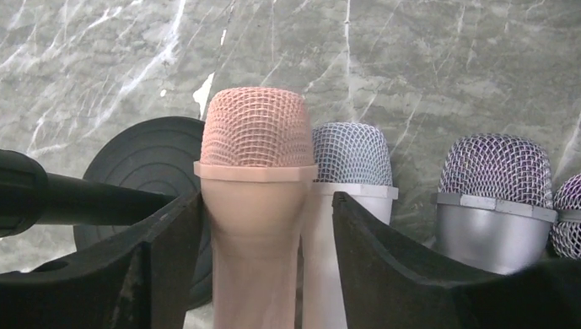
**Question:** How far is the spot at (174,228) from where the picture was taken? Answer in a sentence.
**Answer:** Relative to the camera, the spot at (174,228) sits at a depth of 4.3 inches.

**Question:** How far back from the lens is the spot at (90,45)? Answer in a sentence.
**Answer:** The spot at (90,45) is at a depth of 9.4 inches.

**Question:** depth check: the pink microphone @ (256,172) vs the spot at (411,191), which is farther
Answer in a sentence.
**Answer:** Comparing how far the pink microphone @ (256,172) and the spot at (411,191) are from the camera, the farther is the spot at (411,191).

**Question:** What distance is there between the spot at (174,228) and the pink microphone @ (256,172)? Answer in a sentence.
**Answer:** A string stretched from the spot at (174,228) to the pink microphone @ (256,172) would measure 1.3 inches.

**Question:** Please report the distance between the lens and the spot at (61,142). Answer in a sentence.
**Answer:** The distance between the lens and the spot at (61,142) is 9.0 inches.

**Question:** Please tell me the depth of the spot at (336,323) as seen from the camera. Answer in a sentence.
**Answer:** The camera is separated from the spot at (336,323) by 6.2 inches.

